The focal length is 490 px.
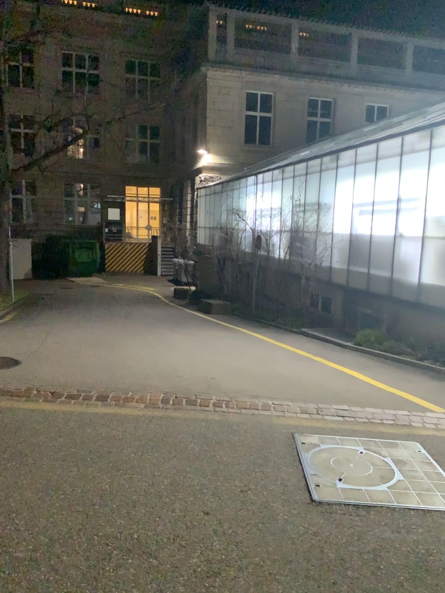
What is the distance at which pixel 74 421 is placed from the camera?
4.24 meters

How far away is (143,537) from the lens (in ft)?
8.93

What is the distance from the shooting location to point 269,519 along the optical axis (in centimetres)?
297

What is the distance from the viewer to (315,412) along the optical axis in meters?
4.77

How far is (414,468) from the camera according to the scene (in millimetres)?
3734

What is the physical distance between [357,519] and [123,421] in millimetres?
2151

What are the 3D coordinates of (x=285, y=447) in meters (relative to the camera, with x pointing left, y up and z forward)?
(-0.52, -1.28, 4.00)

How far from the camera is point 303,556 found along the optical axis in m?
2.65

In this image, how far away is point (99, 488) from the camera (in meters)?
3.20

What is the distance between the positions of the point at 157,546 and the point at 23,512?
0.86 m

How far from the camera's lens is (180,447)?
3904 mm

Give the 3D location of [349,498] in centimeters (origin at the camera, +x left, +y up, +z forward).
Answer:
(-85, -137, 324)

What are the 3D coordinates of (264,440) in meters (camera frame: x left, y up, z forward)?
(-0.36, -1.26, 4.12)

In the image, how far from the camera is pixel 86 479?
330 cm
